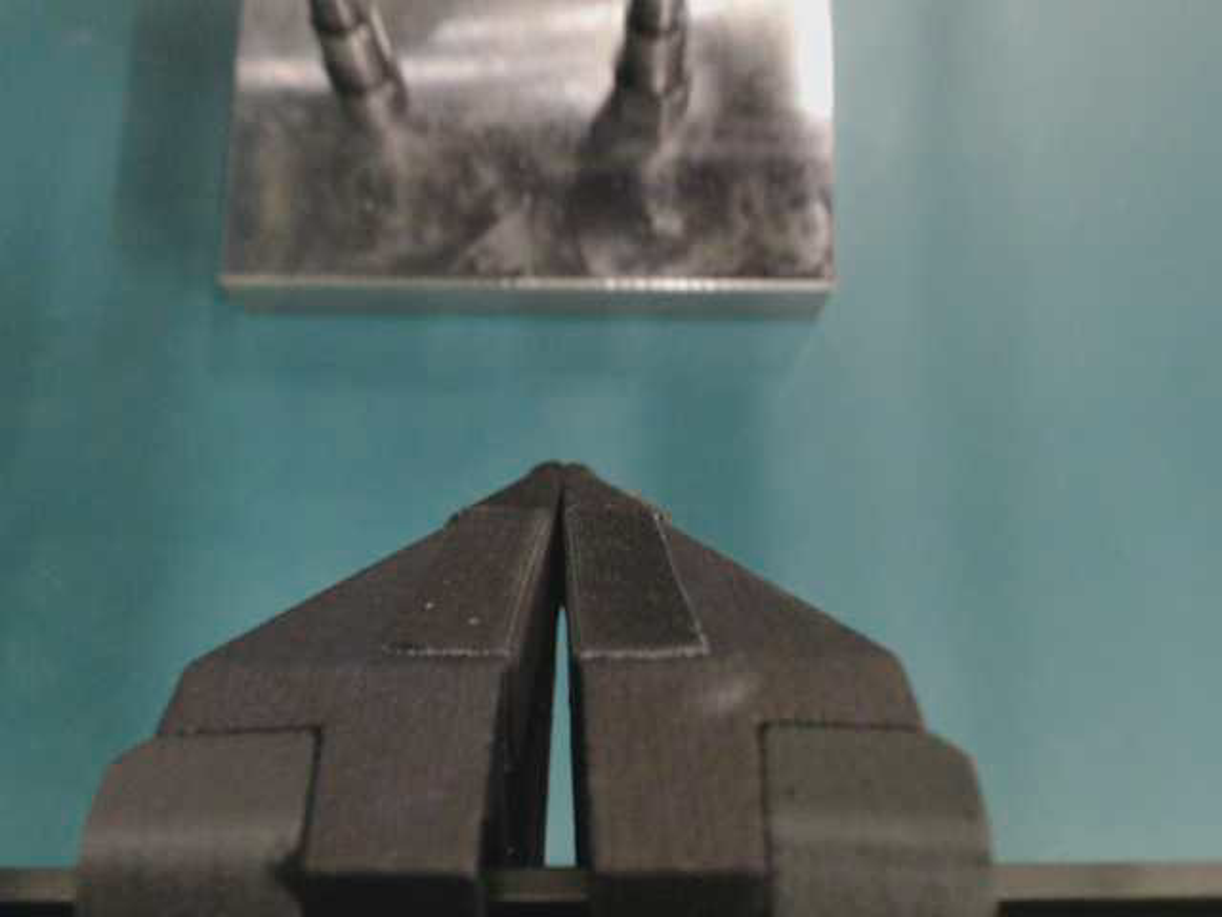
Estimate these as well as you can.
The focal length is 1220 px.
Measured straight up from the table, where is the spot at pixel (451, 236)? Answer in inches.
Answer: It's 0.9 inches up.
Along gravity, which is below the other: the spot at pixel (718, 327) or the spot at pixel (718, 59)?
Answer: The spot at pixel (718, 327) is lower.
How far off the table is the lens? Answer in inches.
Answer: It's 12.0 inches up.
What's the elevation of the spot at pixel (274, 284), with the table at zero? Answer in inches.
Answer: Its height is 0.8 inches.
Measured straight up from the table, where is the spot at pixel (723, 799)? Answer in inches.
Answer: It's 9.4 inches up.
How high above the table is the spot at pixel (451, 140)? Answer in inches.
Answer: Its height is 0.9 inches.
